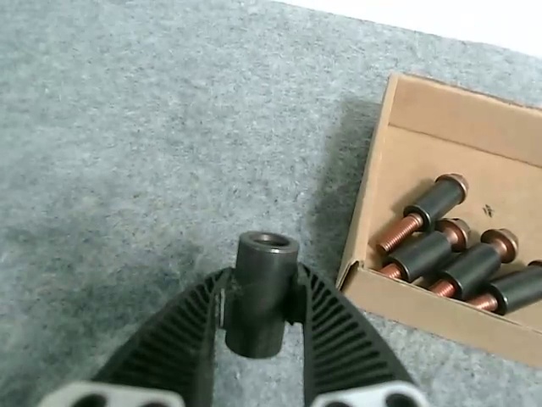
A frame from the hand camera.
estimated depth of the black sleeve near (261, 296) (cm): 12
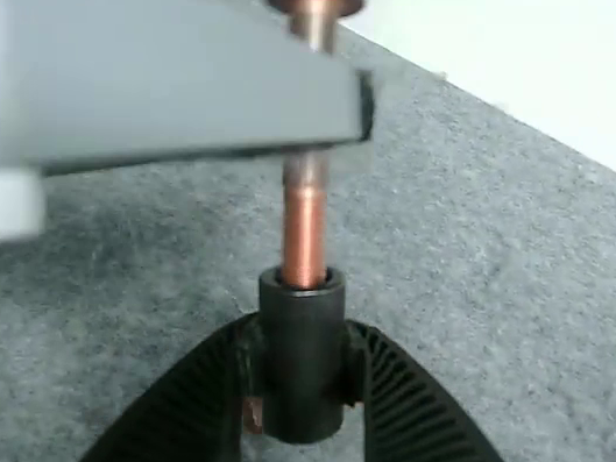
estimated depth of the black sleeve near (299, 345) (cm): 10
